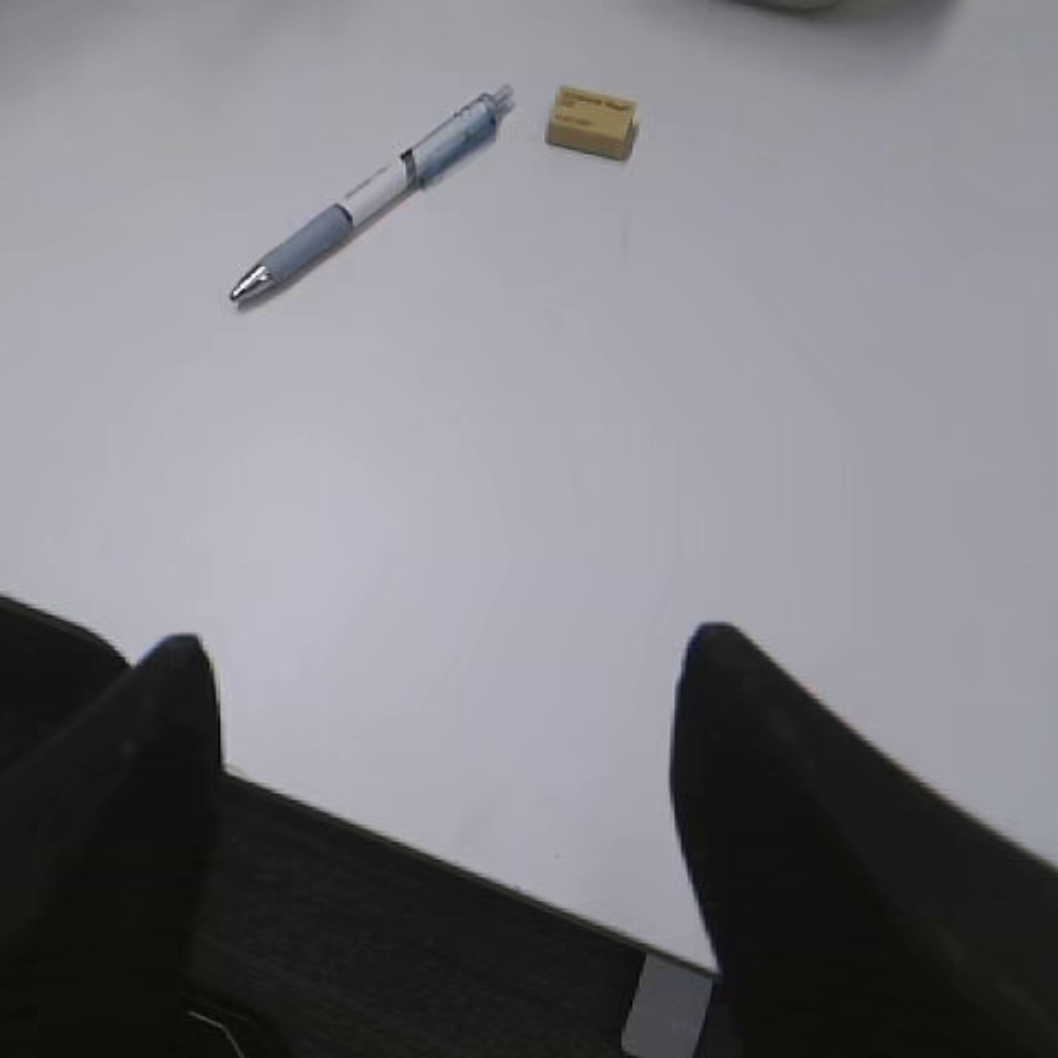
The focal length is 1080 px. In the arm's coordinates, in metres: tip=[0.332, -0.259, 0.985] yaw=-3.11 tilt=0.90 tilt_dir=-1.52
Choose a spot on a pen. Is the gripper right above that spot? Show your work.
Pen: at (472, 126)
Where the gripper would land: (454, 1009)
Error right in the image ≈ 0.010 m
Error up in the image ≈ 0.289 m
Image right, in the arm's axes = (cos(yaw), sin(yaw)) = (cos(-3.11), sin(-3.11)) = (-1.000, -0.032)
Image up, in the arm's axes = (-sin(yaw), cos(yaw)) = (0.032, -1.000)
Move = error right × image right + error up × image up = 0.010 × (-1.000, -0.032) + 0.289 × (0.032, -1.000) = (-0.001, -0.289) m
Target = tip + move = (0.332, -0.259) + (-0.001, -0.289) = (0.331, -0.548) m
Distance to move = √((-0.001)² + (-0.289)²) = 0.289 m
Lined up (within 0.02 m)? 0.289 ≥ 0.02, so no
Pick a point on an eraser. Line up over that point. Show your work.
Eraser: at (589, 122)
Where the gripper would land: (454, 1009)
Error right in the image ≈ 0.055 m
Error up in the image ≈ 0.288 m
Image right, in the arm's axes = (cos(yaw), sin(yaw)) = (cos(-3.11), sin(-3.11)) = (-1.000, -0.032)
Image up, in the arm's axes = (-sin(yaw), cos(yaw)) = (0.032, -1.000)
Move = error right × image right + error up × image up = 0.055 × (-1.000, -0.032) + 0.288 × (0.032, -1.000) = (-0.046, -0.290) m
Target = tip + move = (0.332, -0.259) + (-0.046, -0.290) = (0.286, -0.549) m
Distance to move = √((-0.046)² + (-0.290)²) = 0.294 m
Already lined up (within 0.02 m)? 0.294 ≥ 0.02, so no
